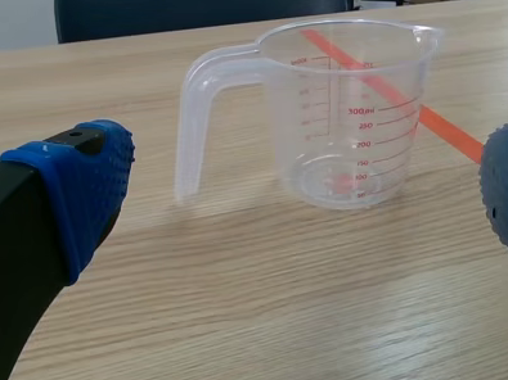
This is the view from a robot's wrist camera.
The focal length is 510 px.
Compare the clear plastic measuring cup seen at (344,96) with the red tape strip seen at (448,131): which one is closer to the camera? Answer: the clear plastic measuring cup
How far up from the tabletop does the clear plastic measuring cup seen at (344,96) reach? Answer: 0.085 metres
